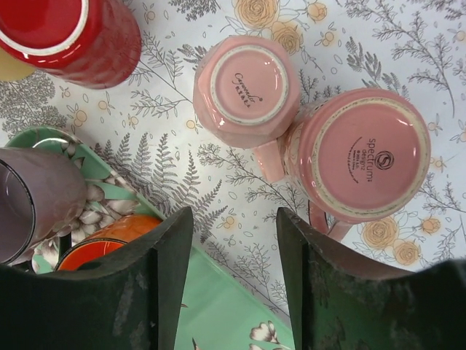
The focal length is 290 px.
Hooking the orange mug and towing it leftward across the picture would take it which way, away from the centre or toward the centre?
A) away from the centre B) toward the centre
A
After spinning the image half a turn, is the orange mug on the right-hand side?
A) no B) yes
B
